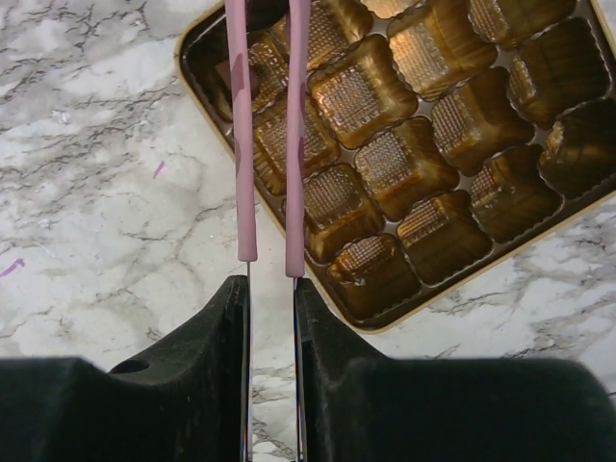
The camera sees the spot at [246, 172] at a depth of 12.9 centimeters.
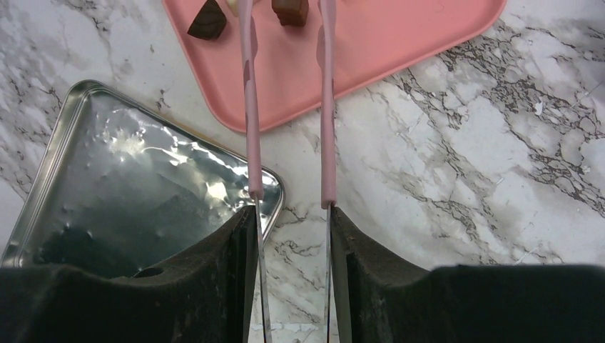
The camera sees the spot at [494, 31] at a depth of 21.6 centimeters.
